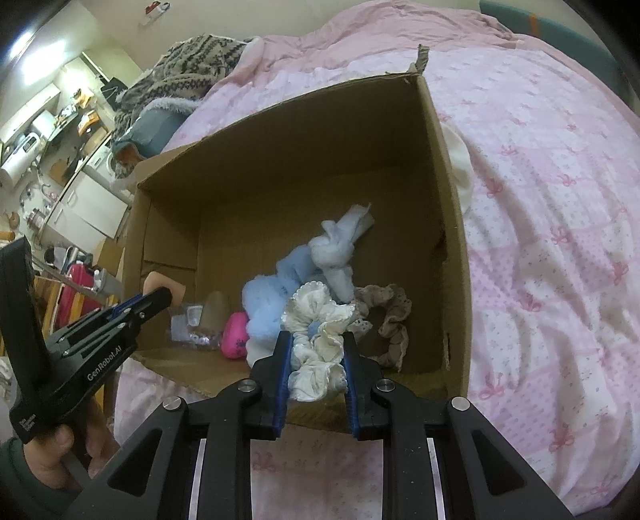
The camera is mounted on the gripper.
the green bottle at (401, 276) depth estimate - No green bottle visible.
farther from camera (the spot at (225, 293) vs the spot at (461, 409)) - The spot at (225, 293).
pixel of the open cardboard box - (448, 224)
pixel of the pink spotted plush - Not in frame.
distant one of the spot at (139, 257), the spot at (219, 150) - The spot at (139, 257).
the cream cloth at (460, 168) camera depth - 20.6 centimeters.
Euclidean distance the brown scrunchie at (389, 318) to the spot at (202, 167) - 20.6 centimeters.
